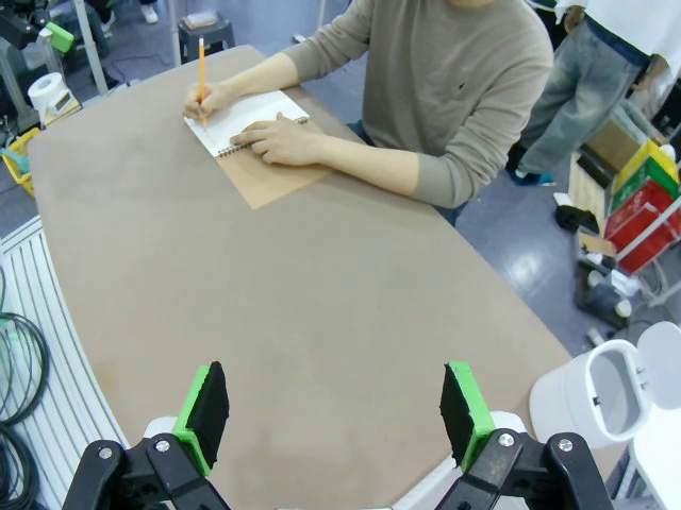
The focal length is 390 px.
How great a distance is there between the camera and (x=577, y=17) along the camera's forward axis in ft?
4.490

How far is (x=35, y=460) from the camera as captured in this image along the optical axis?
1.508 feet

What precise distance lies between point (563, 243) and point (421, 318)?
1.737 m

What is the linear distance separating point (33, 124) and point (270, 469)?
232.7 cm

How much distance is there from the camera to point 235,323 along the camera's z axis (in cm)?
50.8

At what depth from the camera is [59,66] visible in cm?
161.2

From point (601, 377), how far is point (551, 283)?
1450mm

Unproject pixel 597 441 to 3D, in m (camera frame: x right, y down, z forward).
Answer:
(0.318, 0.221, 0.371)

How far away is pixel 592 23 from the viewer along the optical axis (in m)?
1.210

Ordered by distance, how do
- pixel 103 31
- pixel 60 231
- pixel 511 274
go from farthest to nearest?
pixel 103 31, pixel 511 274, pixel 60 231

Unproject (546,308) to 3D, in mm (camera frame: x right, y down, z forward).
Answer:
(976, 212, 1666)

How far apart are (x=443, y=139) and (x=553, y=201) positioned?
1.647 m

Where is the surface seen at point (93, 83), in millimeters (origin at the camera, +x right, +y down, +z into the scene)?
(-1686, -1228, 2038)

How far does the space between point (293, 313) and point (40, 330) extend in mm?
521

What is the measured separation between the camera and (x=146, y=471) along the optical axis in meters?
0.081

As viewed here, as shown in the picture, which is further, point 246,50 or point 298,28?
point 298,28

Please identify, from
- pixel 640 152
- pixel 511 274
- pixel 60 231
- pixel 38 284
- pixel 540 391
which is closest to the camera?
pixel 540 391

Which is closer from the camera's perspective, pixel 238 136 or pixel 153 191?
pixel 153 191

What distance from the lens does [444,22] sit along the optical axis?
59.0 cm

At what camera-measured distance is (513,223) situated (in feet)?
6.202

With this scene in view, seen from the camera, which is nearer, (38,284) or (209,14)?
(38,284)

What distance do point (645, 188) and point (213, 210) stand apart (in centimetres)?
215.3

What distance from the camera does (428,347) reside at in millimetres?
528
